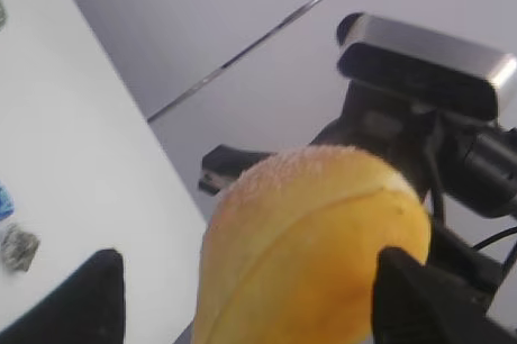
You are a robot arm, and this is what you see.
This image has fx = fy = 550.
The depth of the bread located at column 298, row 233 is 13 cm.
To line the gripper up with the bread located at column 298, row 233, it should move 1 cm right and 0 cm up.
